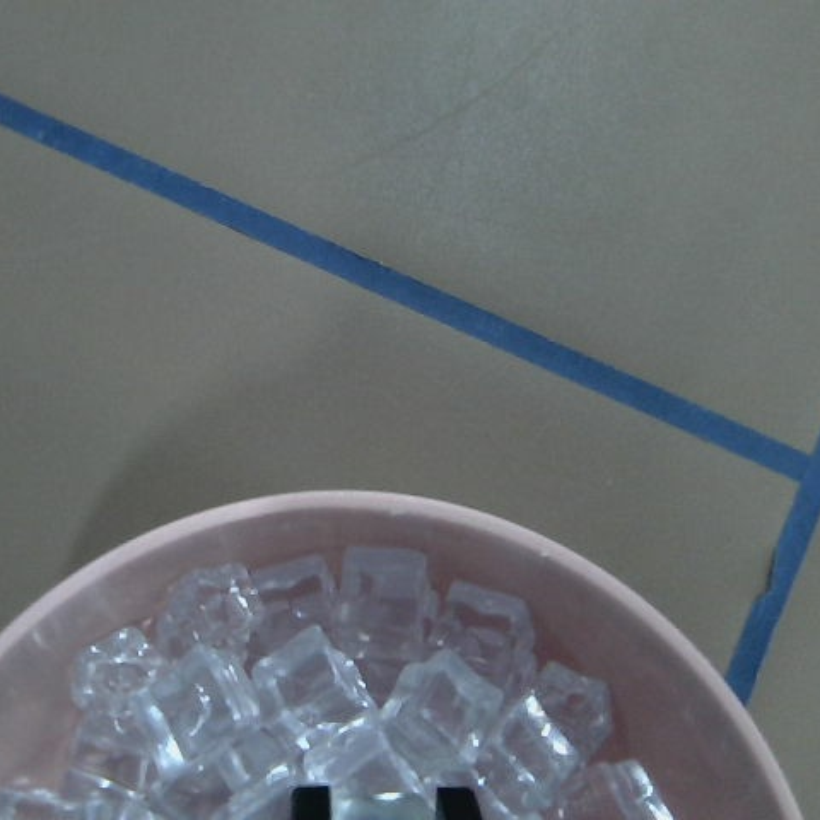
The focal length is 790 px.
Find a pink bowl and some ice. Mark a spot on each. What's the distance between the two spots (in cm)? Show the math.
Pink bowl: at (0, 725), depth ≈ 18.6 cm
Ice: at (214, 605), depth ≈ 21.0 cm
Gap across the image ≈ 5.2 cm
Depth gap = 21.0 − 18.6 = 2.4 cm
Total distance = √(gap across the image² + depth gap²) = √(5.2² + 2.4²) = 5.7 cm
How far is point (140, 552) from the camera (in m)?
0.166
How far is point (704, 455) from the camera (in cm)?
26.8
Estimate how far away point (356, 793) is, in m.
0.197
